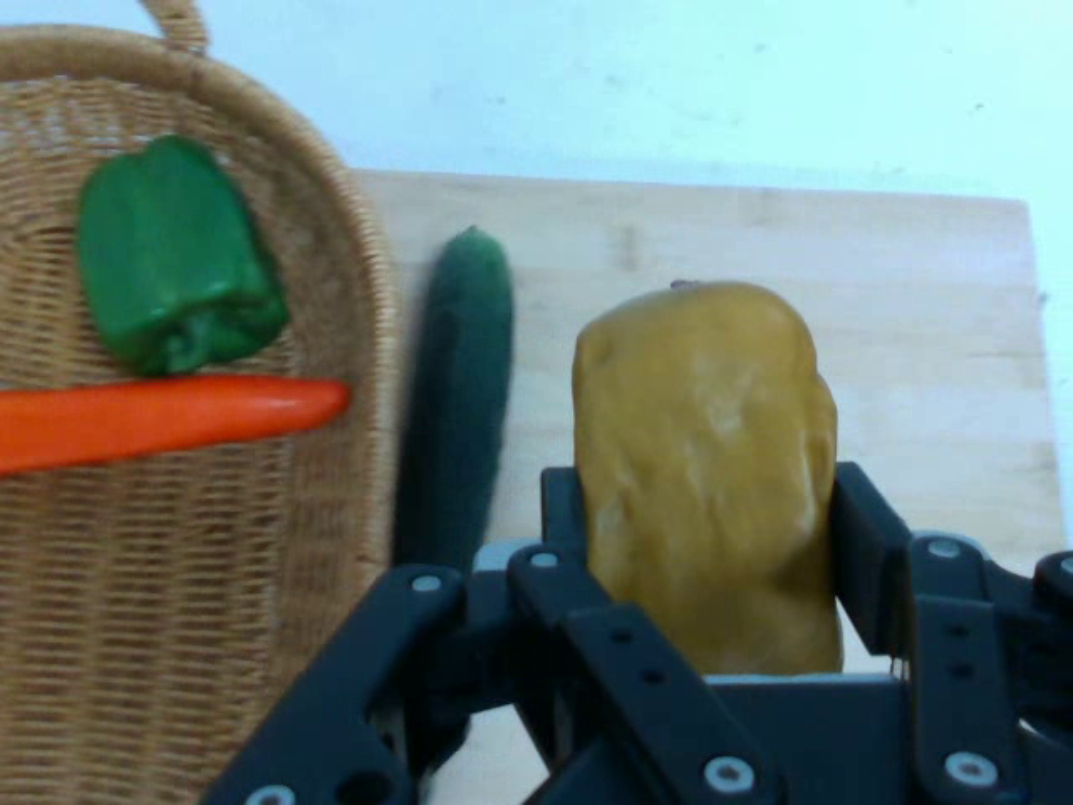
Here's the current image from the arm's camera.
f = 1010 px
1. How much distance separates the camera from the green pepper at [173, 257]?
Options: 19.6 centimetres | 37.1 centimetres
37.1 centimetres
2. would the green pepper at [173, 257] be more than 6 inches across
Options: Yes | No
No
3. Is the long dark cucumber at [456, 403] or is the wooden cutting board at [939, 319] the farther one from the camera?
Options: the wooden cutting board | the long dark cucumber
the wooden cutting board
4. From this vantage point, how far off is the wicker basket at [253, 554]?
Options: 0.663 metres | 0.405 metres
0.405 metres
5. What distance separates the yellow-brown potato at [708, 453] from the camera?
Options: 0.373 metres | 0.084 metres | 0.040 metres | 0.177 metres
0.177 metres
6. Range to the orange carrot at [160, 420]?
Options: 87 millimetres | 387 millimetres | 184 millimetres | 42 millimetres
387 millimetres
